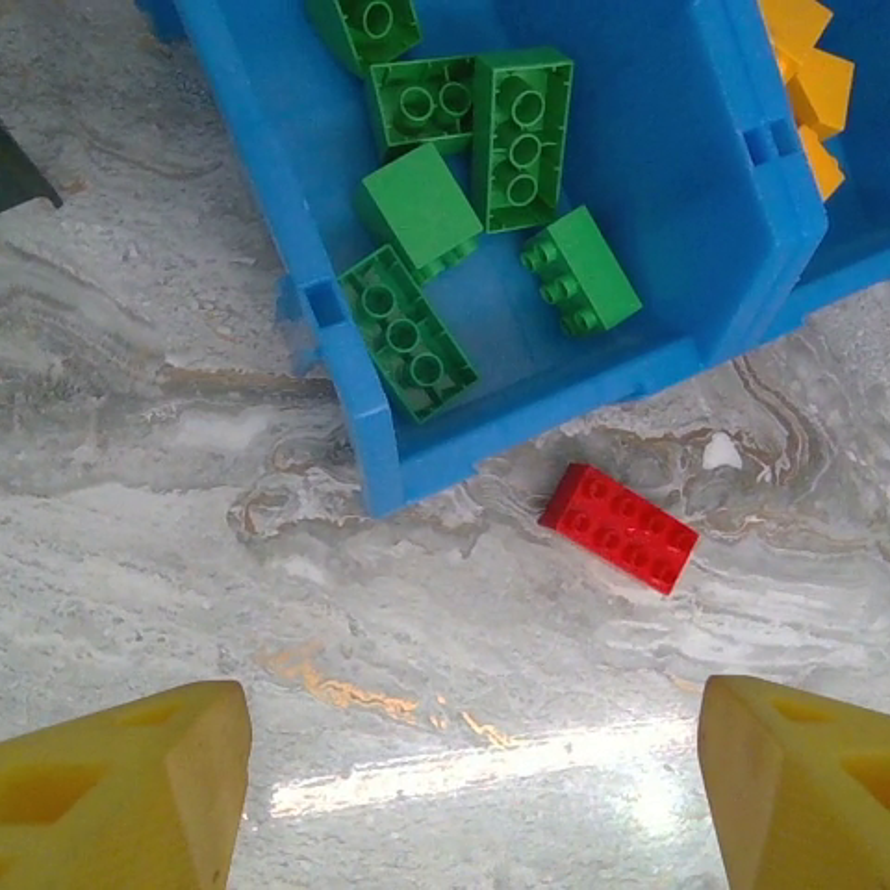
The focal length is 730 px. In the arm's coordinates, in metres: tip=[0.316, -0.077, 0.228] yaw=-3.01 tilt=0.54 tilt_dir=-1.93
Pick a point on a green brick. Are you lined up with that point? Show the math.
Green brick: pixel (523, 84)
Where the gripper would land: (331, 544)
Error right in the image ≈ 0.064 m
Error up in the image ≈ 0.172 m
Image right, in the arm's axes = (cos(yaw), sin(yaw)) = (cos(-3.01), sin(-3.01)) = (-0.991, -0.131)
Image up, in the arm's axes = (-sin(yaw), cos(yaw)) = (0.131, -0.991)
Move = error right · image right + error up · image up = 0.064 · (-0.991, -0.131) + 0.172 · (0.131, -0.991) = (-0.041, -0.179) m
Goal = tip + move = (0.316, -0.077) + (-0.041, -0.179) = (0.275, -0.256) m
Distance to move = √((-0.041)² + (-0.179)²) = 0.184 m
Lined up (within 0.02 m)? 0.184 ≥ 0.02, so no
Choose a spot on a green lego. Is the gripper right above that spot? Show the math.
Green lego: pixel (570, 254)
Where the gripper would land: (331, 544)
Error right in the image ≈ 0.090 m
Error up in the image ≈ 0.115 m
Image right, in the arm's axes = (cos(yaw), sin(yaw)) = (cos(-3.01), sin(-3.01)) = (-0.991, -0.131)
Image up, in the arm's axes = (-sin(yaw), cos(yaw)) = (0.131, -0.991)
Move = error right · image right + error up · image up = 0.090 · (-0.991, -0.131) + 0.115 · (0.131, -0.991) = (-0.074, -0.126) m
Goal = tip + move = (0.316, -0.077) + (-0.074, -0.126) = (0.242, -0.203) m
Distance to move = √((-0.074)² + (-0.126)²) = 0.146 m
Lined up (within 0.02 m)? 0.146 ≥ 0.02, so no
